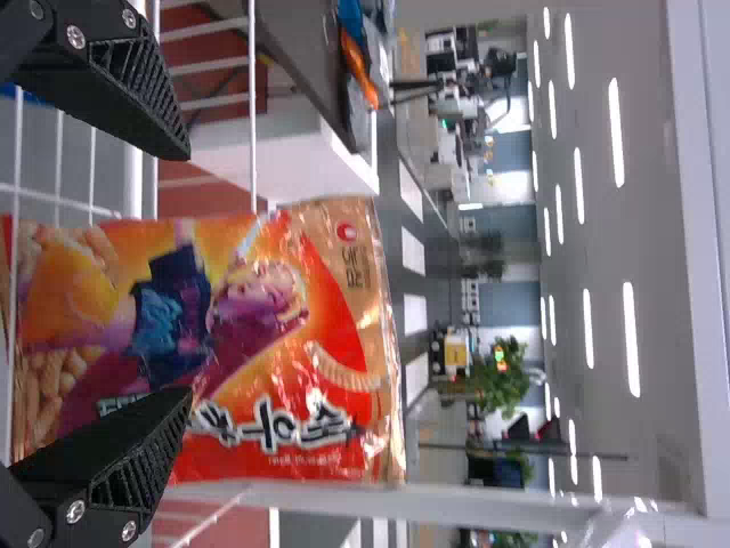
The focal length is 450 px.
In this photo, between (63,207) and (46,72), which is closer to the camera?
(46,72)

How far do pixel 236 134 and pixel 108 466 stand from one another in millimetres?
1730

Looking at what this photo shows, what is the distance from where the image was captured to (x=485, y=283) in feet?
24.213

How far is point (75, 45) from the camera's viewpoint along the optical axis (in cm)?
9.7

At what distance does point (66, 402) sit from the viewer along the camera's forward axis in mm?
224

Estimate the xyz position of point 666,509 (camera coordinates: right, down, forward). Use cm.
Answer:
(15.1, 12.1, 22.6)

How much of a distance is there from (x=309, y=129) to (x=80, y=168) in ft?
4.575

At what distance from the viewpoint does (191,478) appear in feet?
0.834

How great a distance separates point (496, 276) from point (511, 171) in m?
1.706

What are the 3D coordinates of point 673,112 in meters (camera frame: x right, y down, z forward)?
(0.158, -0.083, 0.232)

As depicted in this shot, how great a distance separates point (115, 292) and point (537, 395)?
7714 millimetres

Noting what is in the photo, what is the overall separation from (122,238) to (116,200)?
90mm

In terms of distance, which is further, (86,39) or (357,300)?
(357,300)

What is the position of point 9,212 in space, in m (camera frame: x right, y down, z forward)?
(-0.201, -0.033, 0.249)

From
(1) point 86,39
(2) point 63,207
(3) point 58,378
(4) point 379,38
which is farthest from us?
(4) point 379,38

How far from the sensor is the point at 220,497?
0.895 ft

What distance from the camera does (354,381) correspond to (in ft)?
0.806

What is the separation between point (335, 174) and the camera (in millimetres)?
1960

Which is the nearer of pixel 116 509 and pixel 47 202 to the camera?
pixel 116 509

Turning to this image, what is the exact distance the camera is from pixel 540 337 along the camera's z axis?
708.4 centimetres

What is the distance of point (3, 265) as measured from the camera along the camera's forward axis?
0.796ft

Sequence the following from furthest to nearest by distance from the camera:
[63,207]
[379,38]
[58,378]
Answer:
[379,38], [63,207], [58,378]
